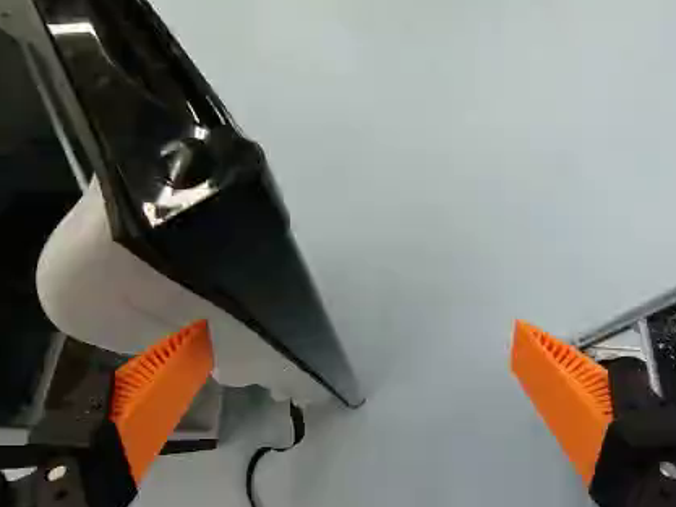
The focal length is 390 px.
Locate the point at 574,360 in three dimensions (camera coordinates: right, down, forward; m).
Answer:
(0.091, 0.041, 0.142)

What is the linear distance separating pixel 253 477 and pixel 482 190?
843 millimetres

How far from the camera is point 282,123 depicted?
117.1cm

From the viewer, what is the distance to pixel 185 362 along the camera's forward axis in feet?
0.534

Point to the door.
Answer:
[243,229]

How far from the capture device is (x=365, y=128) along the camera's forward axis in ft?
3.732

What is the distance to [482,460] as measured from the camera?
28.82 inches

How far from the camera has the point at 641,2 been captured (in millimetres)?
1285

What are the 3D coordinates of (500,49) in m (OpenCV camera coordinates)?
(0.544, -0.685, 1.244)

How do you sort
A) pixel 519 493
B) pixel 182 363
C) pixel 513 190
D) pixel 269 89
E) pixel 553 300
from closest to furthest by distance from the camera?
pixel 182 363, pixel 519 493, pixel 553 300, pixel 513 190, pixel 269 89

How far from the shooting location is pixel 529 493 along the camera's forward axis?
703 millimetres

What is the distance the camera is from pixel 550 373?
14.4cm

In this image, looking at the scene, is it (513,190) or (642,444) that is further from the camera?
(513,190)

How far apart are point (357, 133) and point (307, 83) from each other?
27.5 cm

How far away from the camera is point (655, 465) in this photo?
103mm

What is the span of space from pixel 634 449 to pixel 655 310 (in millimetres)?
527

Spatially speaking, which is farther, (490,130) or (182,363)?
(490,130)

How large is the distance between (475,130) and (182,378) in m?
1.126
